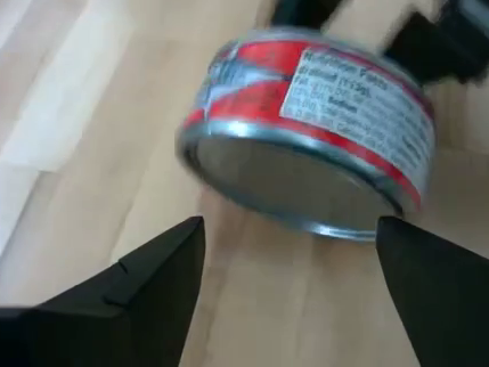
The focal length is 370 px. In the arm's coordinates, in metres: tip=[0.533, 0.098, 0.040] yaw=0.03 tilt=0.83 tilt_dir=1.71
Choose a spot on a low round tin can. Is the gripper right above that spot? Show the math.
Low round tin can: at (306, 137)
Spot straight below the gripper: (299, 266)
Gap right in the image ≈ 0.006 m
Gap up in the image ≈ 0.017 m
Image right, in the arm's axes = (cos(yaw), sin(yaw)) = (cos(0.03), sin(0.03)) = (1.000, 0.030)
Image up, in the arm's axes = (-sin(yaw), cos(yaw)) = (-0.030, 1.000)
Move = gap right × image right + gap up × image up = 0.006 × (1.000, 0.030) + 0.017 × (-0.030, 1.000) = (0.005, 0.017) m
New position = tip + move = (0.533, 0.098) + (0.005, 0.017) = (0.538, 0.115) m
Length of the move = √(0.005² + 0.017²) = 0.018 m
Lined up (within 0.02 m)? 0.018 < 0.02, so yes
